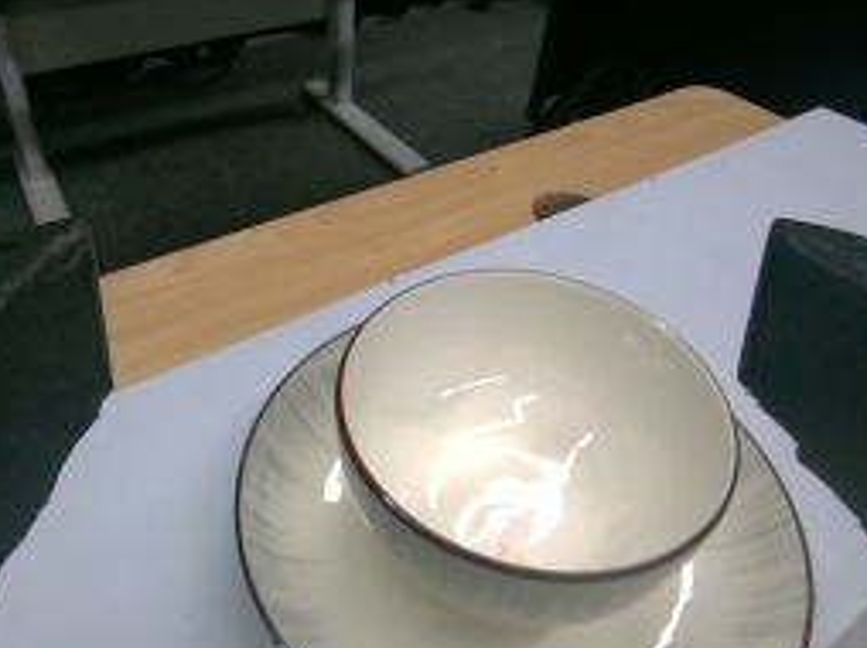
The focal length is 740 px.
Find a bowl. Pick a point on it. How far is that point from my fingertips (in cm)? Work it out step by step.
Where the fingertips would meet: pixel (411, 254), depth ≈ 10.8 cm
Bowl: pixel (599, 397), depth ≈ 25.2 cm
Forward = object depth − fingertip depth = 25.2 − 10.8 = 14.4 cm
Right of the fingertips ≈ 7.0 cm
Down from the fingertips ≈ 4.2 cm
Distance = √(forward² + right² + down²) = √(14.4² + 7.0² + 4.2²) = 16.6 cm
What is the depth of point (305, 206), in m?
1.624
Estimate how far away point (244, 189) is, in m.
1.666
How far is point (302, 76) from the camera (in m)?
2.144
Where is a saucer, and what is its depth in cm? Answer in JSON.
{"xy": [711, 636], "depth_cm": 22.5}
